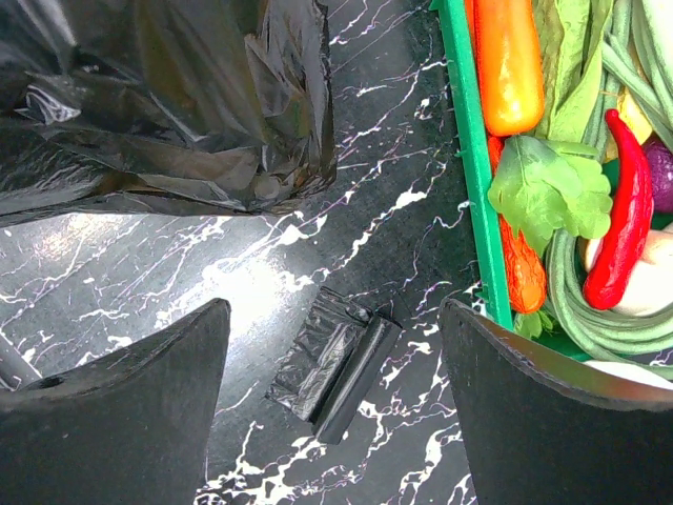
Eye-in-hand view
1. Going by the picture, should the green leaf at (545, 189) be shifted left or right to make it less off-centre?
left
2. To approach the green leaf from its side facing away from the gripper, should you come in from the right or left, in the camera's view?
right
